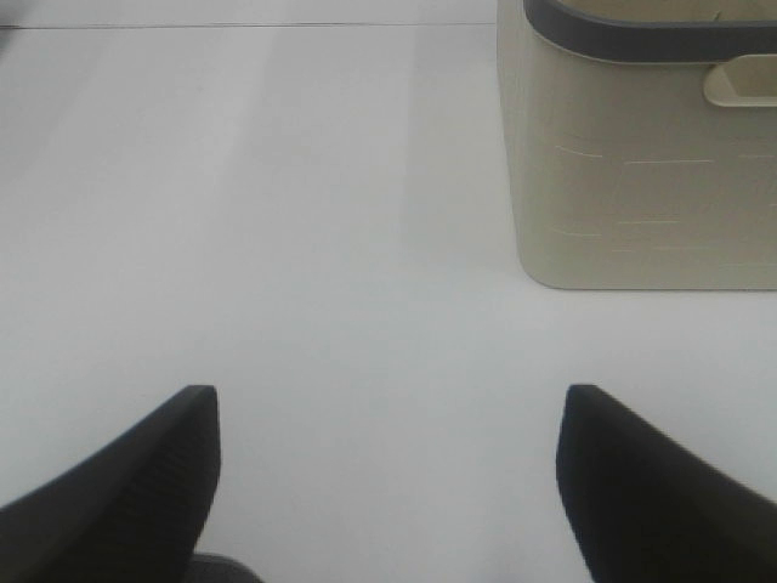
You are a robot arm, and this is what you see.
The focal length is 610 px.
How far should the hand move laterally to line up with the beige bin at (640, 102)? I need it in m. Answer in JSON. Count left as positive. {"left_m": -0.130}
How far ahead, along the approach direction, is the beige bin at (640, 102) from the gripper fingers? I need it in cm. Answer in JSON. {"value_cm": 21.2}
